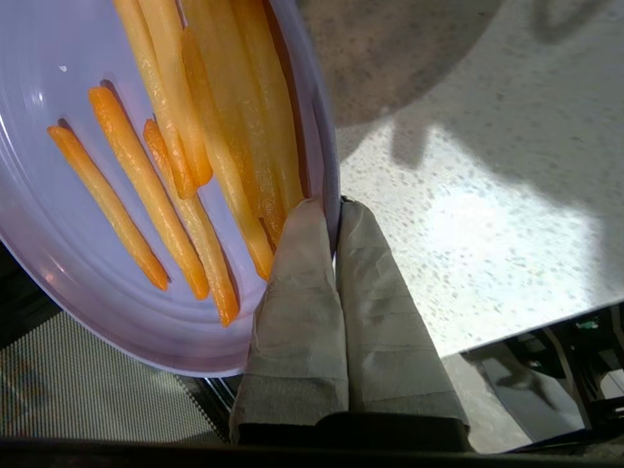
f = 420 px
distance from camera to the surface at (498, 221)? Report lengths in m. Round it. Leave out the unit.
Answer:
0.23
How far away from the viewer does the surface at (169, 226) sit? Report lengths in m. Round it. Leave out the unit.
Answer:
0.17
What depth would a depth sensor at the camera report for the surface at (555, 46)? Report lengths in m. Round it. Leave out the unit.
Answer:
0.18
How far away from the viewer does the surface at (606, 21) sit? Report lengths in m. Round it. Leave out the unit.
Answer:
0.17
